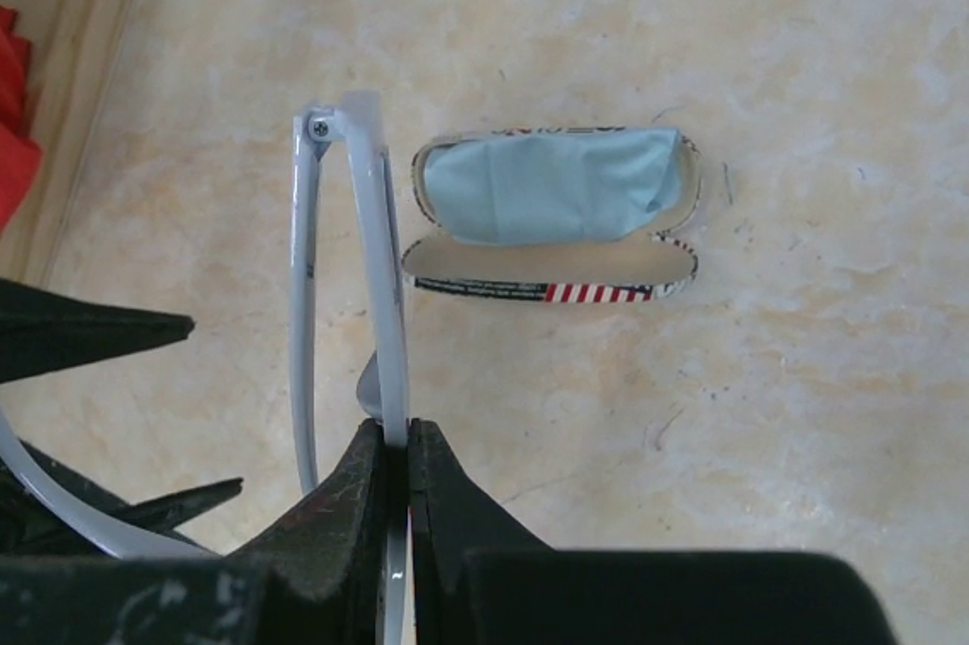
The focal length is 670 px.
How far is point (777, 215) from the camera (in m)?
0.364
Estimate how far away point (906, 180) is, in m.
0.346
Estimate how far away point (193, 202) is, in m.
0.485
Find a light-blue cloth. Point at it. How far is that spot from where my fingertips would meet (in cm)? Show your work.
Where the fingertips would meet: at (406, 432), depth ≈ 14.9 cm
Light-blue cloth: at (577, 186), depth ≈ 36.0 cm
Ahead = object depth − fingertip depth = 36.0 − 14.9 = 21.1 cm
Right of the fingertips ≈ 8.7 cm
Down from the fingertips ≈ -10.4 cm
Total distance = √(ahead² + right² + down²) = √(21.1² + 8.7² + (-10.4)²) = 25.1 cm
